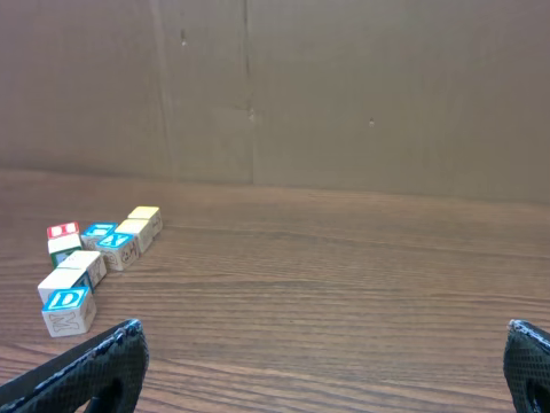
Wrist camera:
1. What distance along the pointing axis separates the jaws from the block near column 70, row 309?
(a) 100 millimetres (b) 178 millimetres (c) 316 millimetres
(b) 178 millimetres
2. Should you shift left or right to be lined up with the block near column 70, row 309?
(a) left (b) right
(a) left
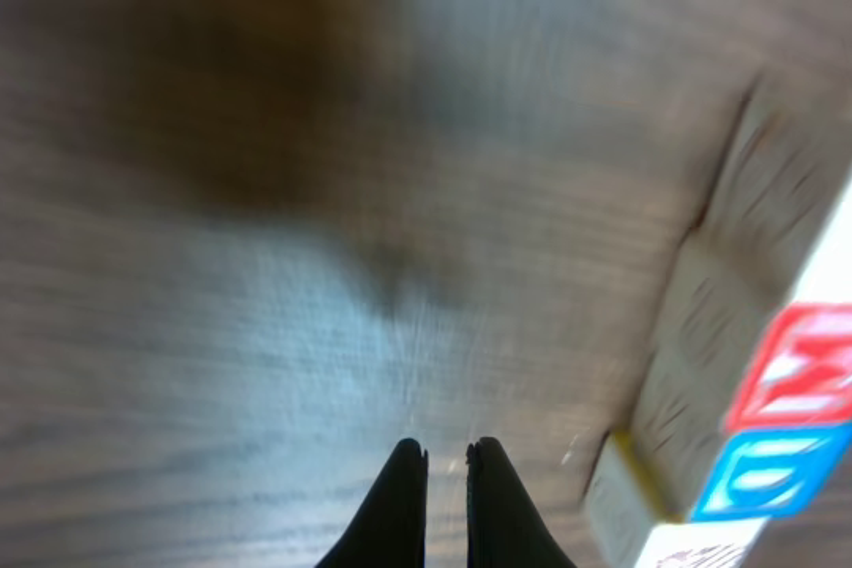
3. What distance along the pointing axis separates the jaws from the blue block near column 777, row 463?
10 millimetres
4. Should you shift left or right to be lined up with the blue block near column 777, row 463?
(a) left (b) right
(b) right
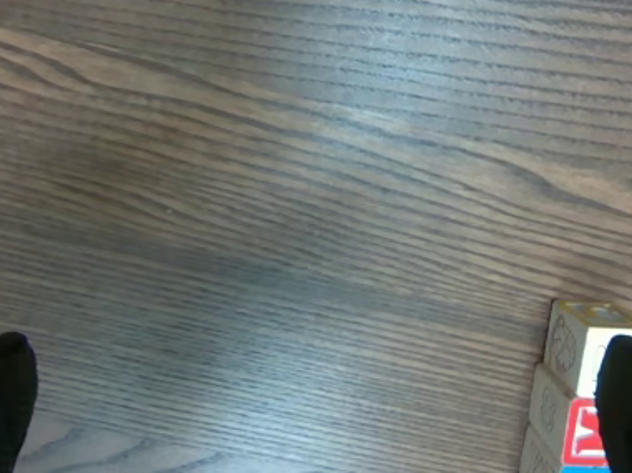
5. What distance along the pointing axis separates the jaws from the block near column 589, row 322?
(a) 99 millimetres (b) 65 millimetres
(a) 99 millimetres
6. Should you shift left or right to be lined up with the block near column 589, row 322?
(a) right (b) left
(a) right
